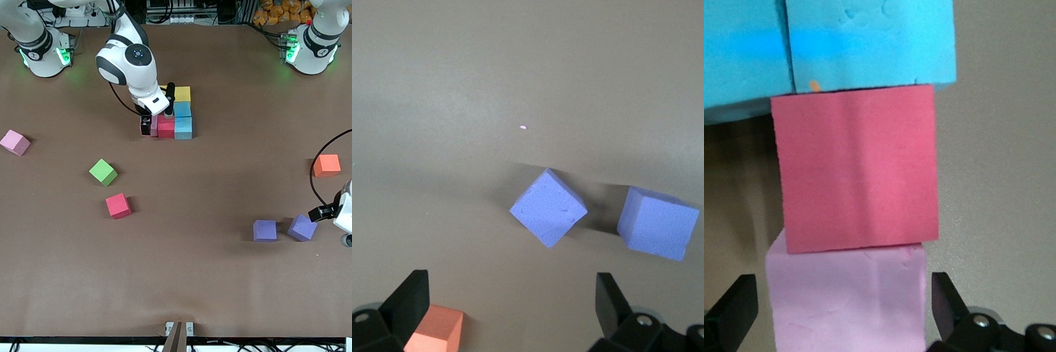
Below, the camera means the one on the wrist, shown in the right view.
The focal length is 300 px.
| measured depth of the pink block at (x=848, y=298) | 12cm |
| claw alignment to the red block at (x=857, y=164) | Right: 1cm and up: 7cm |
